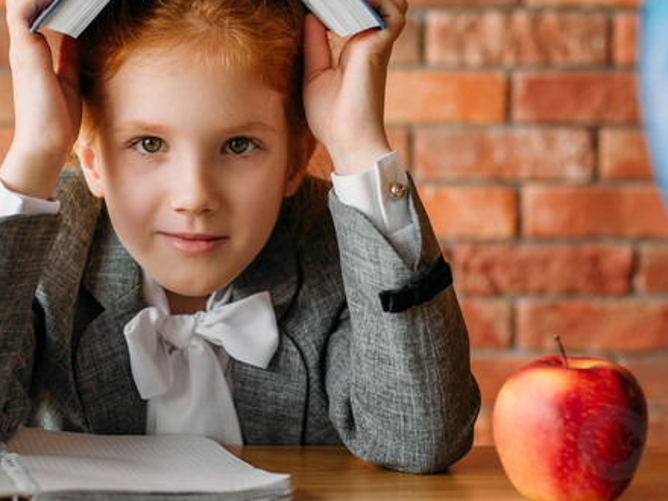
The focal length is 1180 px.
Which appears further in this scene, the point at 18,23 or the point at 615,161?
the point at 615,161

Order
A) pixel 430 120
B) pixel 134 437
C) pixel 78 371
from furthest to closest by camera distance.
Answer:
pixel 430 120 → pixel 78 371 → pixel 134 437

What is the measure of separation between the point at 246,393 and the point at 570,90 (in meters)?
0.89

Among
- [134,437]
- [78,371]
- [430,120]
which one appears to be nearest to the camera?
[134,437]

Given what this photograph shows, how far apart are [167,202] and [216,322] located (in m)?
0.15

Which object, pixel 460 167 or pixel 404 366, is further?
pixel 460 167

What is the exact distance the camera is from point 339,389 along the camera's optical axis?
3.73ft

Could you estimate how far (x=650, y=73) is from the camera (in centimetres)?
41

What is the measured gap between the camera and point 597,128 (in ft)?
6.13

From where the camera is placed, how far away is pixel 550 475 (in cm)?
80

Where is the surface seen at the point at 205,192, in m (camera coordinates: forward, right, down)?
(1.06, -0.12, -0.05)

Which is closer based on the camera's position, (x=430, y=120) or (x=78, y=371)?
(x=78, y=371)

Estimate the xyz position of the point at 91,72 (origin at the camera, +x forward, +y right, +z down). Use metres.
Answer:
(1.14, -0.24, -0.18)

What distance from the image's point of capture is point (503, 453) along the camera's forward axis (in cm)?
85

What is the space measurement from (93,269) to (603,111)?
97cm

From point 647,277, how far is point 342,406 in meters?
0.92

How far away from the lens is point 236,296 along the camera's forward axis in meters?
1.21

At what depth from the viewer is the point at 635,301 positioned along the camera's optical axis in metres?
1.90

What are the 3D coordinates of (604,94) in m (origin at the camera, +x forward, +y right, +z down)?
(1.87, 0.41, -0.24)

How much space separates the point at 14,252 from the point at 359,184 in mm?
313

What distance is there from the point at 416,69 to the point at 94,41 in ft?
2.52

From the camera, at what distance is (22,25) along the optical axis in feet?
3.38

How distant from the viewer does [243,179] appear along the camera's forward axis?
109 cm
